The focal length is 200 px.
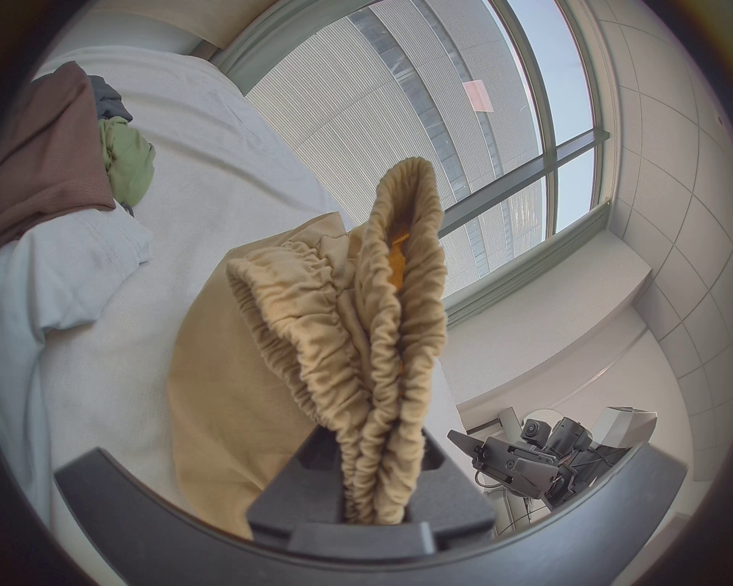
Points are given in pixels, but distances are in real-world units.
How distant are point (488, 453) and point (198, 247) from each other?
1.501ft

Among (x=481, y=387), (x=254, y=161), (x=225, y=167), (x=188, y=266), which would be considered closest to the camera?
(x=188, y=266)

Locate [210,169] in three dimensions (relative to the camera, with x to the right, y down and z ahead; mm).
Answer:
(-266, -213, 248)

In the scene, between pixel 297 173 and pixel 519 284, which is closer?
pixel 297 173

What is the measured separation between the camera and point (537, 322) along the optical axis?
149.7 centimetres

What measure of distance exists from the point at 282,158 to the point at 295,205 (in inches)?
11.18

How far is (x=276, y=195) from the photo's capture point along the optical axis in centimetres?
41.7

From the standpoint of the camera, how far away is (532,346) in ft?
4.75

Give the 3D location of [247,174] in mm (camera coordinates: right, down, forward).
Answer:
(-251, -252, 339)

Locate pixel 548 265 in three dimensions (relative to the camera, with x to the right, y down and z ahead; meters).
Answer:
(1.858, -0.289, 1.562)

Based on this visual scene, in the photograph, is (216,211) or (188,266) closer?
(188,266)

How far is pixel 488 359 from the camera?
1.61m

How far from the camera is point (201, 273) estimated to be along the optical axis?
0.18m

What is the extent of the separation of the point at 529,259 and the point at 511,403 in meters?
1.57

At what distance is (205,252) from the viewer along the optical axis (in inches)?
7.73

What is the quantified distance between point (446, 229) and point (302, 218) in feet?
3.54

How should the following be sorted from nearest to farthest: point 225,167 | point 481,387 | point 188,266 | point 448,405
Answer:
point 188,266 → point 225,167 → point 448,405 → point 481,387

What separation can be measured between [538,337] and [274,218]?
2152mm

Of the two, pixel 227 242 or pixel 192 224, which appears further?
pixel 227 242

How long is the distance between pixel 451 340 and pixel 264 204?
6.366 feet

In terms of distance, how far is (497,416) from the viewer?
1.73 m

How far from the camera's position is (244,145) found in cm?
38.1

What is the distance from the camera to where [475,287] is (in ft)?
5.25
